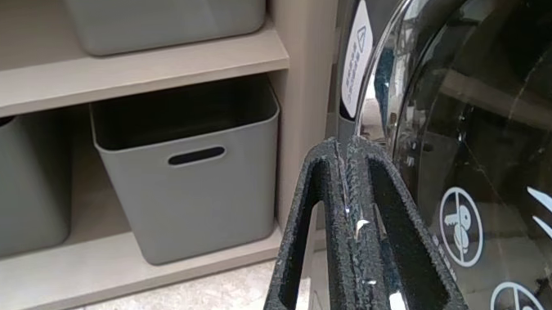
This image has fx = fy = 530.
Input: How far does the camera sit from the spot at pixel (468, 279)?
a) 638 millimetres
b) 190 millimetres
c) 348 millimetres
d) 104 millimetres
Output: c
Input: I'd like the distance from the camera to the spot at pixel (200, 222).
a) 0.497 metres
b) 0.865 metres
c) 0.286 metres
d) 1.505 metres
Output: b
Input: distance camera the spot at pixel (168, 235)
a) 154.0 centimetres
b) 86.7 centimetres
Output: b
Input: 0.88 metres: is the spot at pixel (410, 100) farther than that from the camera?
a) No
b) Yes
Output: a
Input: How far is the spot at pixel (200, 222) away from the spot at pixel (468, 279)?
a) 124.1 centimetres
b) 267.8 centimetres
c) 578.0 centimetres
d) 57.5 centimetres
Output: d
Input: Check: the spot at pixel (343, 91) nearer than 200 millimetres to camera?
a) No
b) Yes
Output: a
